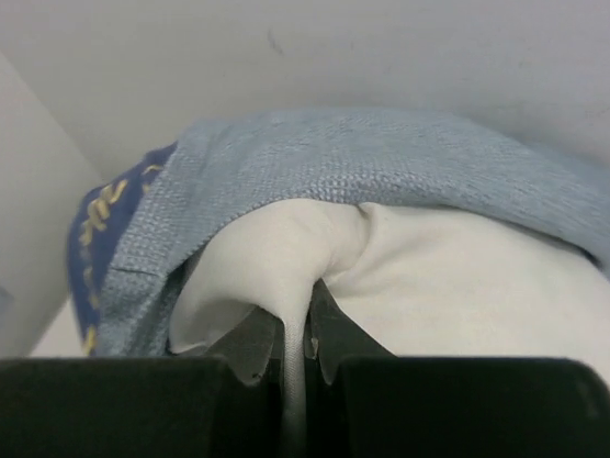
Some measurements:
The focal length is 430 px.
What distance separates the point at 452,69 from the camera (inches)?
15.0 inches.
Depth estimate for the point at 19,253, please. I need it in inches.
23.2 inches.
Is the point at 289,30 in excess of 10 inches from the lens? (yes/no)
Yes.
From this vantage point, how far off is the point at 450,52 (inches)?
14.5 inches.
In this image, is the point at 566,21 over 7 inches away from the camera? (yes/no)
Yes.
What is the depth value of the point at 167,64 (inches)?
18.5 inches.
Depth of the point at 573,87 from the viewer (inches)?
14.1 inches.
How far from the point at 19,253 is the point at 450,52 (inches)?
23.5 inches.
